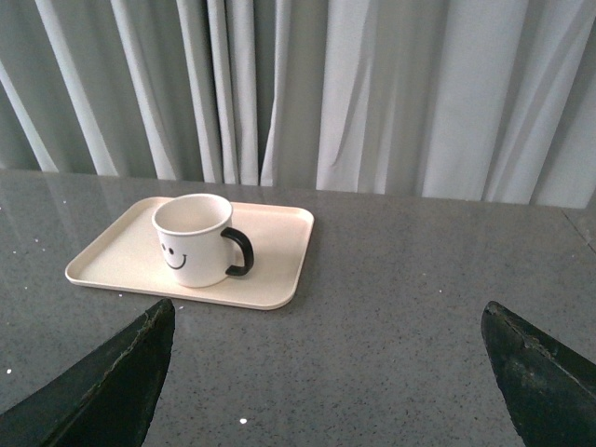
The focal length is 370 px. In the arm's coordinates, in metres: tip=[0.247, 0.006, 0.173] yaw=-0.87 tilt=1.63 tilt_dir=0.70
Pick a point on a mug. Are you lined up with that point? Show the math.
Mug: pixel (193, 238)
Spot straight below the gripper: below the image
Gap right in the image ~ -0.129 m
Gap up in the image ~ 0.289 m
Image right, in the arm's axes = (cos(yaw), sin(yaw)) = (cos(-0.87), sin(-0.87)) = (0.645, -0.764)
Image up, in the arm's axes = (-sin(yaw), cos(yaw)) = (0.764, 0.645)
Move = gap right * image right + gap up * image up = -0.129 * (0.645, -0.764) + 0.289 * (0.764, 0.645) = (0.138, 0.285) m
Goal = tip + move = (0.247, 0.006) + (0.138, 0.285) = (0.385, 0.291) m
Length of the move = sqrt(0.138**2 + 0.285**2) = 0.317 m
Lined up (within 0.02 m)? 0.317 >= 0.02, so no
